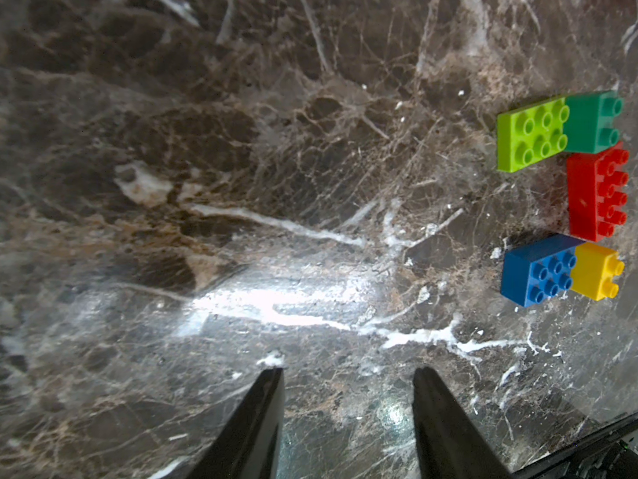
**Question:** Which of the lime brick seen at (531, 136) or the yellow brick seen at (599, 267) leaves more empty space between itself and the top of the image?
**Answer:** the yellow brick

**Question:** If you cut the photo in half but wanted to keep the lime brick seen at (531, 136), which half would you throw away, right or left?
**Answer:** left

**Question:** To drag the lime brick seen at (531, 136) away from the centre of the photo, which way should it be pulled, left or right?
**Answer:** right

